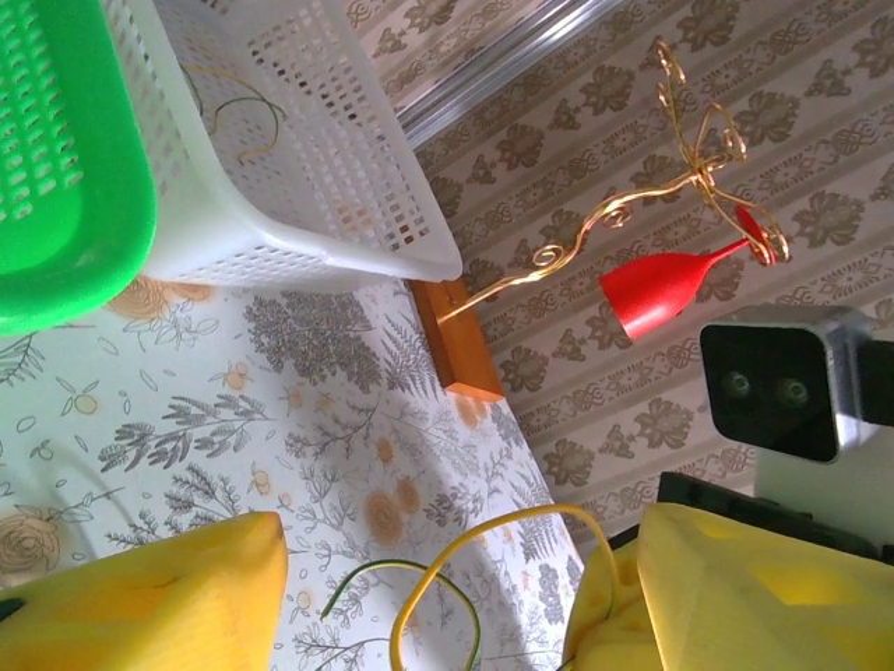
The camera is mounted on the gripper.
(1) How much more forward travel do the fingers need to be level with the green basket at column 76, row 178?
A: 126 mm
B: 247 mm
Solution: A
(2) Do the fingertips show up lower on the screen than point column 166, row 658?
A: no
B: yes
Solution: A
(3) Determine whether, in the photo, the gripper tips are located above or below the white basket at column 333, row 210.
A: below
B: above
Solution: A
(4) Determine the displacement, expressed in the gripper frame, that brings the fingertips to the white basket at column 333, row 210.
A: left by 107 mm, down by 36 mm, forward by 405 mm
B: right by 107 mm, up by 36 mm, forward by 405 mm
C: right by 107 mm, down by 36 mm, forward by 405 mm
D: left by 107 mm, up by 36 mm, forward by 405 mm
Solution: A
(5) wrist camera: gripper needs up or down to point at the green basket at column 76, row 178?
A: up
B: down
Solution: A
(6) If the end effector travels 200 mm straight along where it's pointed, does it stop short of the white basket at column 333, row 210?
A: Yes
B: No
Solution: A
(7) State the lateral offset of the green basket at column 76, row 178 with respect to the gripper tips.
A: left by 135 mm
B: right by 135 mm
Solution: A
